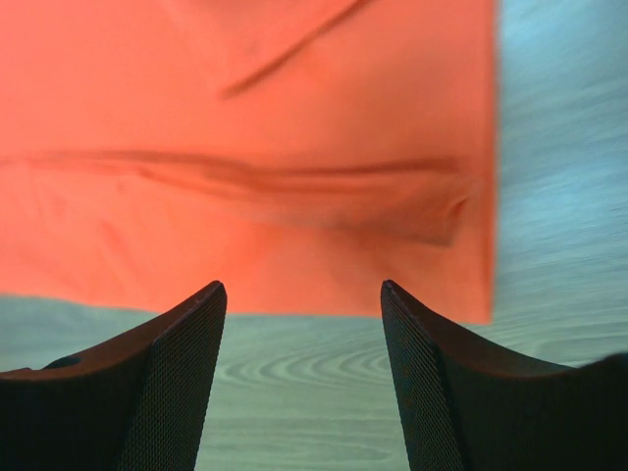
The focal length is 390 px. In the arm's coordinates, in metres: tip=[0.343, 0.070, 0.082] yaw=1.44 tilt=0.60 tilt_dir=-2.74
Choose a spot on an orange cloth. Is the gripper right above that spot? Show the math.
Orange cloth: pixel (290, 151)
Where the gripper would land: (346, 231)
Error right in the image ~ -0.031 m
Error up in the image ~ 0.042 m
Image right, in the arm's axes = (cos(yaw), sin(yaw)) = (cos(1.44), sin(1.44)) = (0.130, 0.991)
Image up, in the arm's axes = (-sin(yaw), cos(yaw)) = (-0.991, 0.130)
Move = error right * image right + error up * image up = -0.031 * (0.130, 0.991) + 0.042 * (-0.991, 0.130) = (-0.046, -0.025) m
Target = tip + move = (0.343, 0.070) + (-0.046, -0.025) = (0.297, 0.045) m
Length of the move = sqrt((-0.046)**2 + (-0.025)**2) = 0.052 m
Lined up (within 0.02 m)? 0.052 >= 0.02, so no
